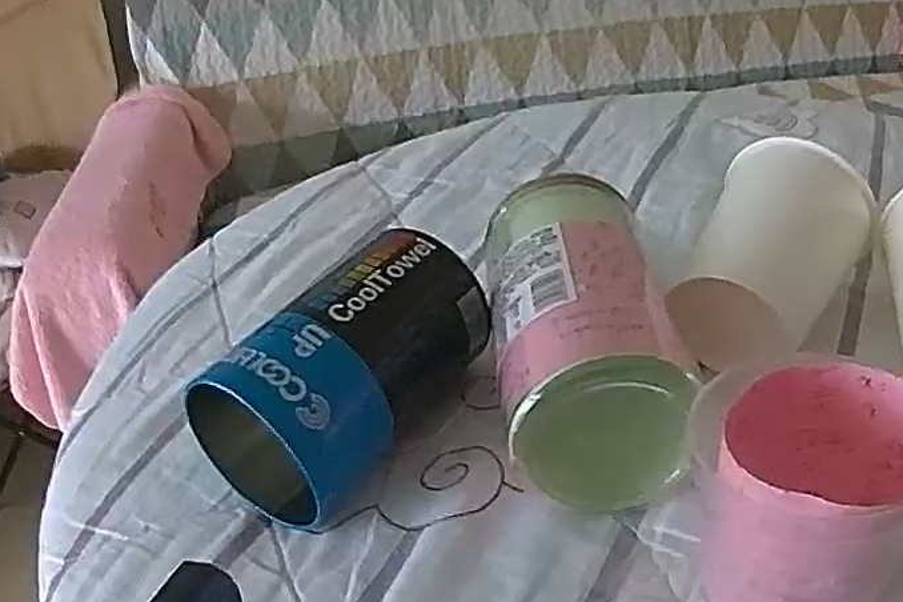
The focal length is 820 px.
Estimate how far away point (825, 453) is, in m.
0.22
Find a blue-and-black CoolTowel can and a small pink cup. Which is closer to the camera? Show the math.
Blue-and-black CoolTowel can: pixel (301, 413), depth ~ 24.6 cm
Small pink cup: pixel (827, 456), depth ~ 22.0 cm
Comparison: 22.0 < 24.6
Closer: small pink cup
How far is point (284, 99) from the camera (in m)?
1.28
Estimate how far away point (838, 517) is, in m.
0.18
